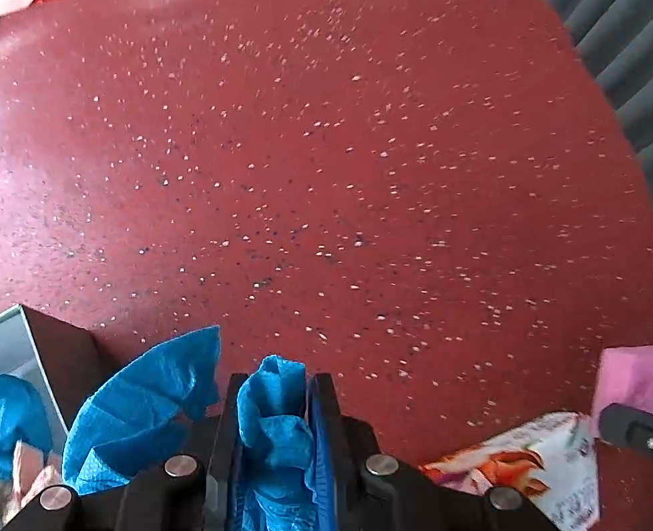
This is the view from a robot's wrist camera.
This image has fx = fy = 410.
- Pick the farther one: pixel (67, 130) or pixel (196, 342).
- Pixel (67, 130).
- From the camera, how far is pixel (251, 417)? Use centimeters.
- Around 10.0 centimetres.
- how far away is pixel (378, 198) from the camera in this shot
Use centimeters.
- Around 29.6 centimetres.
- Could you estimate how far pixel (69, 153) is from the camera? Use centimeters.
- Around 26.5 centimetres.
- Find which of pixel (248, 302) and pixel (430, 172) lies farther from the camera.
- Pixel (430, 172).
